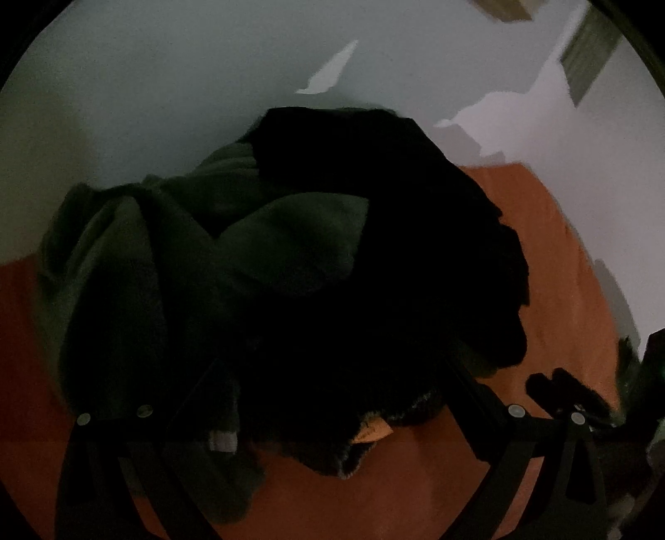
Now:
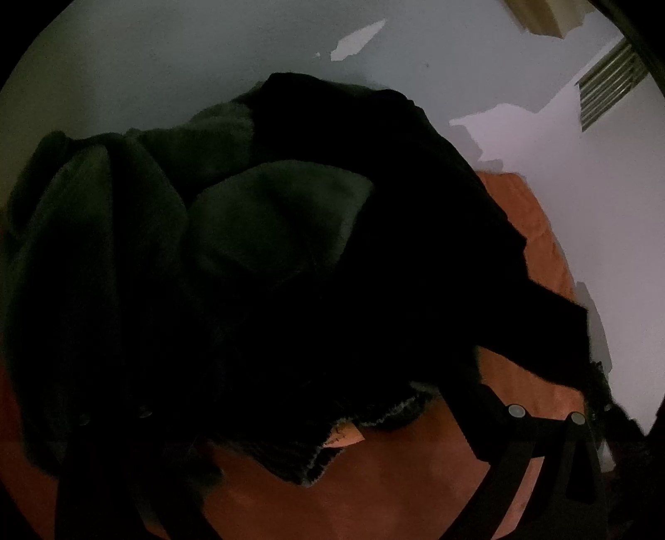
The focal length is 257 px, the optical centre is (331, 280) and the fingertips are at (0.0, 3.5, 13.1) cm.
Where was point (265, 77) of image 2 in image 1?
[262, 113]
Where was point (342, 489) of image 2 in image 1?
[376, 482]
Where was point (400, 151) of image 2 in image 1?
[392, 164]
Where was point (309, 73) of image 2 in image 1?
[301, 105]
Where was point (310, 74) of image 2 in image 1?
[303, 106]
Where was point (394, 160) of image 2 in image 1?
[387, 173]
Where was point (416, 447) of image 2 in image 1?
[445, 437]
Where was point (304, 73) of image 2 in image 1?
[296, 105]
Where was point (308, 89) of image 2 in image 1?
[302, 120]
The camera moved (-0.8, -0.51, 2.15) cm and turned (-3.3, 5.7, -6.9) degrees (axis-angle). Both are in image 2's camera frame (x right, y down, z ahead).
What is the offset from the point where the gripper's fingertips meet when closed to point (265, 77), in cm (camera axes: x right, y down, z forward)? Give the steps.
Same point in image 1: (262, 113)
Lens distortion: too large to triangulate
Estimated depth ~ 18.4 cm
Right of the camera ~ -6.4 cm
Down from the camera ~ -19.7 cm
Offset = (right, down, depth) - fingertips = (-6.4, -19.7, 18.4) - (0.0, 3.5, 13.1) = (-6.4, -23.2, 5.3) cm
Would the fingertips close on that exact spot? no
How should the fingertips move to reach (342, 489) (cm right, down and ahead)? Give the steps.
Same point in image 1: (376, 482)
Lens distortion: too large to triangulate
Estimated depth ~ 15.6 cm
Right of the camera ~ 0.8 cm
Down from the camera ~ 16.9 cm
Offset = (right, down, depth) - fingertips = (0.8, 16.9, 15.6) - (0.0, 3.5, 13.1) = (0.8, 13.4, 2.5) cm
Would the fingertips close on that exact spot? no
